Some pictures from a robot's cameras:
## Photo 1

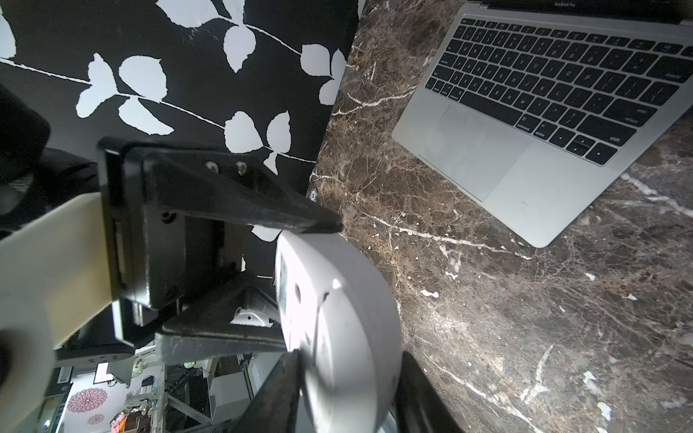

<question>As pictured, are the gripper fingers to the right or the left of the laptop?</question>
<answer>left</answer>
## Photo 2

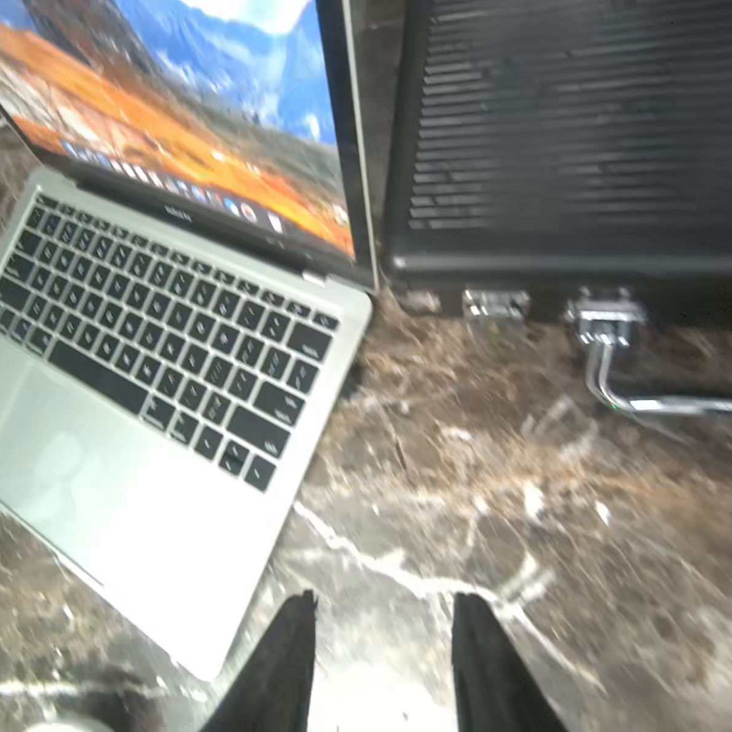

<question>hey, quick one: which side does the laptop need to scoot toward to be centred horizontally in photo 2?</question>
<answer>right</answer>
